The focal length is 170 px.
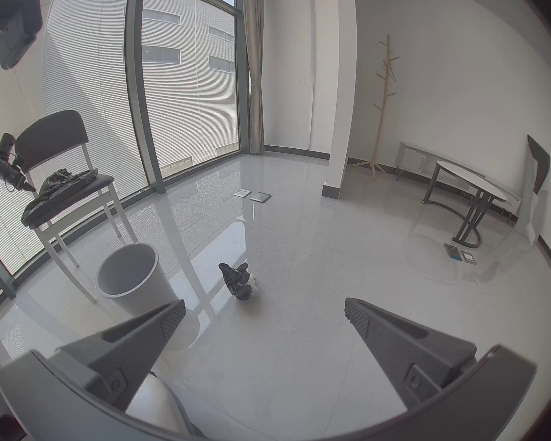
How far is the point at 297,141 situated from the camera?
7.626 feet

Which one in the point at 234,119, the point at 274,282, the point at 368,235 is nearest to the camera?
the point at 274,282

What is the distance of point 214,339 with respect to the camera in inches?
18.14

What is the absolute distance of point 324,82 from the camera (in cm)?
174.4

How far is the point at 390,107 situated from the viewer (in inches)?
60.77

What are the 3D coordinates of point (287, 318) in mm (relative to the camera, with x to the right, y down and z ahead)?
(44, 342, 541)

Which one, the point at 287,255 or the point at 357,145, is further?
the point at 357,145

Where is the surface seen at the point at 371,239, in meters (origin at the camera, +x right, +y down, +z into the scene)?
(0.551, 0.109, 0.893)

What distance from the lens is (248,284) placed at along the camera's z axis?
1.960 feet

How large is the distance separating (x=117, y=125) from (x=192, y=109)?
810mm

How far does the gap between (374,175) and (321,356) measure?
1852 mm

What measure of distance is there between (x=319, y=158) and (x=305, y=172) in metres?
0.728

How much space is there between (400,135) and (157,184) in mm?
2681

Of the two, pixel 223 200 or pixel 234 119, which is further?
pixel 234 119

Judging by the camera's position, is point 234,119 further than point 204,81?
Yes

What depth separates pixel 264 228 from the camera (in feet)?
3.116

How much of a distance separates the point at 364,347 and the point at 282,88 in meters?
2.707

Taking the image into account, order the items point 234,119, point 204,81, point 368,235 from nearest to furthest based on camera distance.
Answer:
point 368,235, point 204,81, point 234,119

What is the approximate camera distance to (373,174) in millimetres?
1744

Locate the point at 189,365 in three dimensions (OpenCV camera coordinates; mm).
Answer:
(-256, 448, 377)

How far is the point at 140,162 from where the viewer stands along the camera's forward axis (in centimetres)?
115.2

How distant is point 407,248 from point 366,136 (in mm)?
1610

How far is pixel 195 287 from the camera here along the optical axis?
2.016ft
